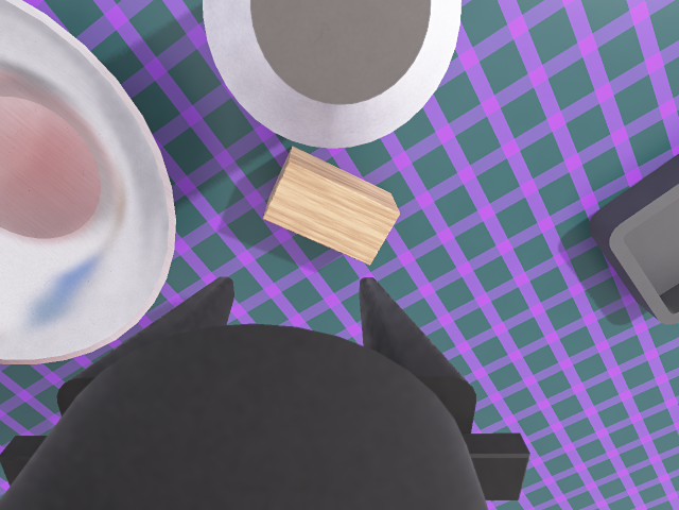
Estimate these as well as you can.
please estimate depth for the block at (331, 206)
[a] 21.3 cm
[b] 33.4 cm
Answer: [a] 21.3 cm
depth check: the bowl at (73, 197) vs the bottle at (332, 63), which is farther
[a] the bowl
[b] the bottle
Answer: [a] the bowl
Which one is more in the foreground, point (564, 417) or point (447, 309)?
[a] point (447, 309)
[b] point (564, 417)
Answer: [a] point (447, 309)
